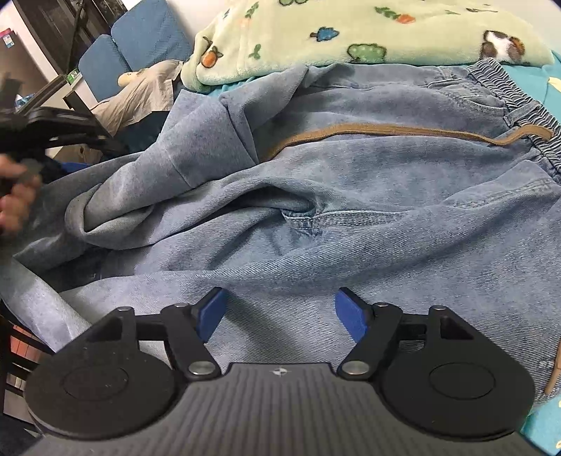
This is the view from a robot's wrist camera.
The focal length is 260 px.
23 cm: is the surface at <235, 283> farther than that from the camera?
no
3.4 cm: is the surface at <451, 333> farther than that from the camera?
yes
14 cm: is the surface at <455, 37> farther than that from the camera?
yes
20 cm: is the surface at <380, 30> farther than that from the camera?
yes
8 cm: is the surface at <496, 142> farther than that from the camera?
yes
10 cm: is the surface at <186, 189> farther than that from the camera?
yes
